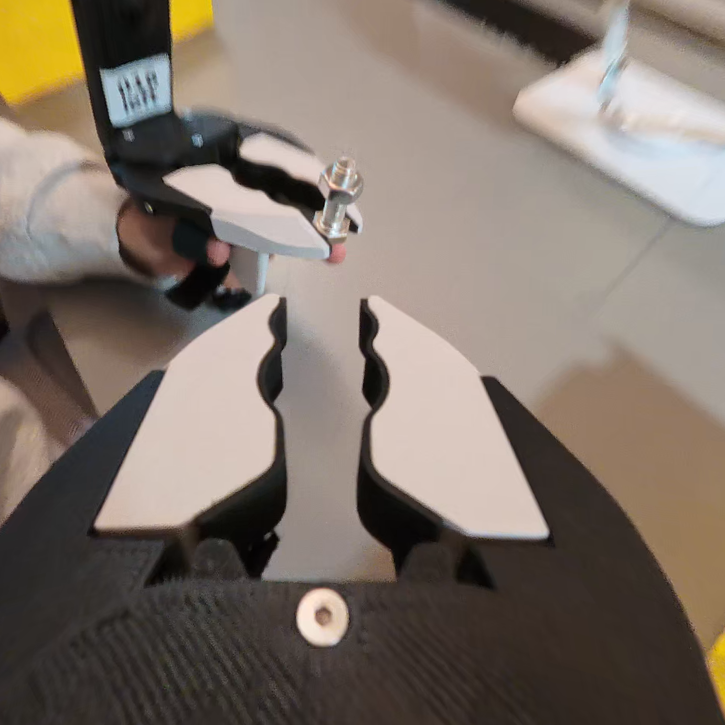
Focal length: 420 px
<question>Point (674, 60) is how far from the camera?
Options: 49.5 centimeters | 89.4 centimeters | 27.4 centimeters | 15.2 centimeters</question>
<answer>49.5 centimeters</answer>
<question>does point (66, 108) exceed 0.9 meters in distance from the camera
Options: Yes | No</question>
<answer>No</answer>
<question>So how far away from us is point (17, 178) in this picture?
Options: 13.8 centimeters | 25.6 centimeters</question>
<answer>25.6 centimeters</answer>
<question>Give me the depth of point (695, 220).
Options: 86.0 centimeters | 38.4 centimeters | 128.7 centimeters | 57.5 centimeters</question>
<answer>38.4 centimeters</answer>
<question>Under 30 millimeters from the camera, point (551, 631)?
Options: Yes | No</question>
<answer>No</answer>
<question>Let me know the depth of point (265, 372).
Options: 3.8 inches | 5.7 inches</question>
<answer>3.8 inches</answer>
